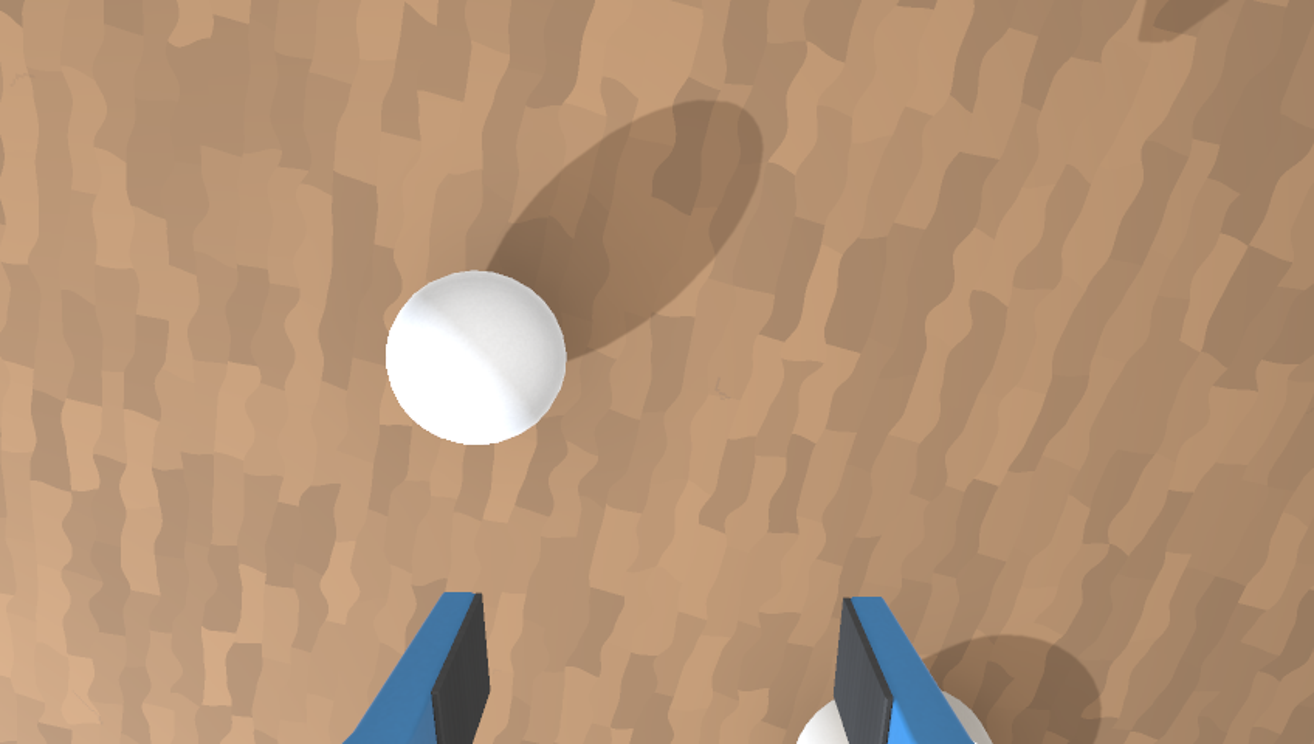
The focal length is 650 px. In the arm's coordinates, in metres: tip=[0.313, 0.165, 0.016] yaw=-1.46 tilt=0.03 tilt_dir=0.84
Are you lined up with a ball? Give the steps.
Ball: at (476, 357)
Where the gripper would land: (669, 442)
Error right in the image: about -0.041 m
Error up in the image: about 0.036 m
Image right, in the arm's axes = (cos(yaw), sin(yaw)) = (cos(-1.46), sin(-1.46)) = (0.111, -0.994)
Image up, in the arm's axes = (-sin(yaw), cos(yaw)) = (0.994, 0.111)
Move = error right * image right + error up * image up = -0.041 * (0.111, -0.994) + 0.036 * (0.994, 0.111) = (0.031, 0.045) m
Goal = tip + move = (0.313, 0.165) + (0.031, 0.045) = (0.344, 0.210) m
Distance to move = sqrt(0.031^2 + 0.045^2) = 0.055 m
Lined up (within 0.02 m)? 0.055 >= 0.02, so no
